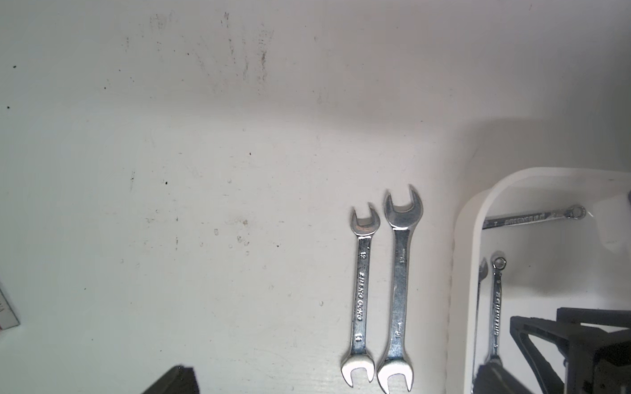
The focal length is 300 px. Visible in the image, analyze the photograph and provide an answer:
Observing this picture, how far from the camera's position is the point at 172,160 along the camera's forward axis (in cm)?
28.8

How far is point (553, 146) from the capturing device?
262 millimetres

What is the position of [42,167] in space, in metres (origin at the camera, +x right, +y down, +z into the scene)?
(-0.248, -0.024, 0.296)

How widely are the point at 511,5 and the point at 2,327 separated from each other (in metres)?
0.529

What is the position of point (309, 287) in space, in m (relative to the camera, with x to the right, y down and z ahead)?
(-0.005, 0.078, 0.273)

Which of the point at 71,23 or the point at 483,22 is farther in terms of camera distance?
the point at 71,23

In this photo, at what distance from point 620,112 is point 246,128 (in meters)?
0.348

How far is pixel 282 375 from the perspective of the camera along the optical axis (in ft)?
0.892

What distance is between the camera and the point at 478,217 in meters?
0.202

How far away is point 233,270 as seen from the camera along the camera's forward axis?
27.9 centimetres

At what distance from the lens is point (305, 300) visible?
0.273m

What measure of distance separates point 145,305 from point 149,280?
2.2cm

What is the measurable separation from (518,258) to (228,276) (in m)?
0.267

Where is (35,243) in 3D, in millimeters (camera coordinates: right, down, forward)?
(-253, 41, 293)

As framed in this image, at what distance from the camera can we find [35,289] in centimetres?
29.2

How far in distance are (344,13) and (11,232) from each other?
35.7 centimetres

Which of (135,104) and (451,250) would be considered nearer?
(451,250)

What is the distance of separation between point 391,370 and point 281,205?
6.82 inches

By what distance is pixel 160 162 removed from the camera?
28.8cm

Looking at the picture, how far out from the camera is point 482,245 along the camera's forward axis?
0.859 ft
